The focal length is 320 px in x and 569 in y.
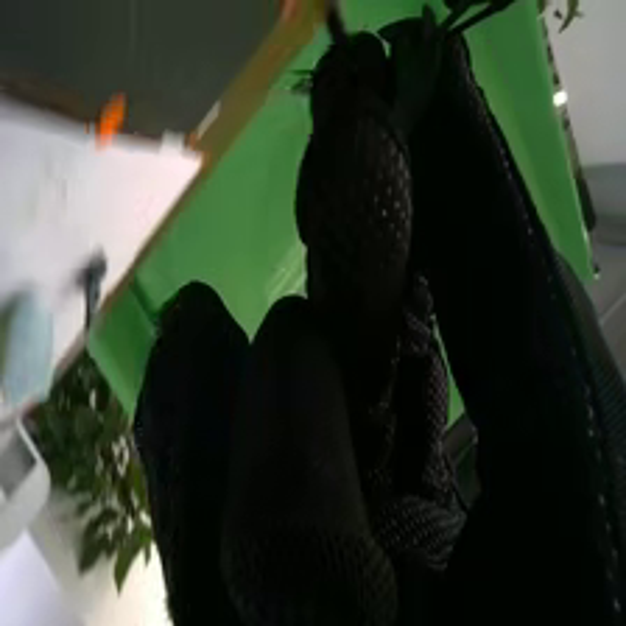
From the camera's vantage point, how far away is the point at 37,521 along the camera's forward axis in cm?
227.7

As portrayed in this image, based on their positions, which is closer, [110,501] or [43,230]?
[43,230]

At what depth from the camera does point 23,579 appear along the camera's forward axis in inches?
87.09

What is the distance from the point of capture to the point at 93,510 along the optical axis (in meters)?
2.552

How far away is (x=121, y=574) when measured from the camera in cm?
253.9

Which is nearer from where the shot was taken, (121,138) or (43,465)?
(121,138)

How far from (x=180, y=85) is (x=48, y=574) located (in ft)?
9.684

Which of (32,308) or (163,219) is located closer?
(32,308)

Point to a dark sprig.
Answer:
(473,18)

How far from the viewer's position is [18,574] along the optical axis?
86.74 inches

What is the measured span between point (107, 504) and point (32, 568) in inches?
18.73

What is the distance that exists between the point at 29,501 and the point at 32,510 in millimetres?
40

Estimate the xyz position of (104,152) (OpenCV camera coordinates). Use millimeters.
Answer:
(-128, -54, 190)

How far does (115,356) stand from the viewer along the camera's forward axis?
1296mm

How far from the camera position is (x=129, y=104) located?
0.181 m

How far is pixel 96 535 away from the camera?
254.5 centimetres

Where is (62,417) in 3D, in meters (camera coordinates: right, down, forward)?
(-1.984, 0.473, 2.450)

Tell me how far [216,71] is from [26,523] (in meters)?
2.835
